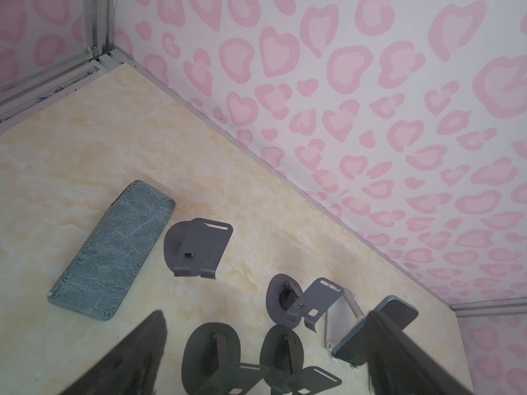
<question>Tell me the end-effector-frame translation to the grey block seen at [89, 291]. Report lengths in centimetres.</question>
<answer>Left: 19.2 cm; down: 10.7 cm; forward: 10.9 cm</answer>
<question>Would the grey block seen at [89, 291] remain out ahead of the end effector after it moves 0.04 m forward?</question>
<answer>Yes</answer>
